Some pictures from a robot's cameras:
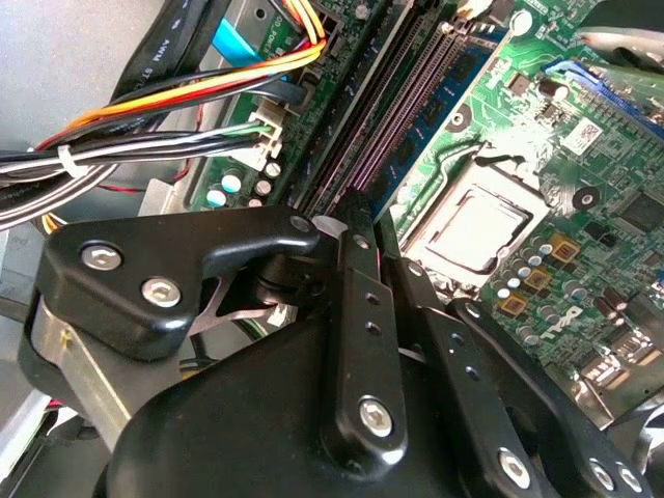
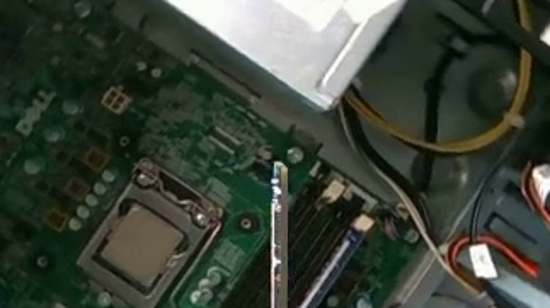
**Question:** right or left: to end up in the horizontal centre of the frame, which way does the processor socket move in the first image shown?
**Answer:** left

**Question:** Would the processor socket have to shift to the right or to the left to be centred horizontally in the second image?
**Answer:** right

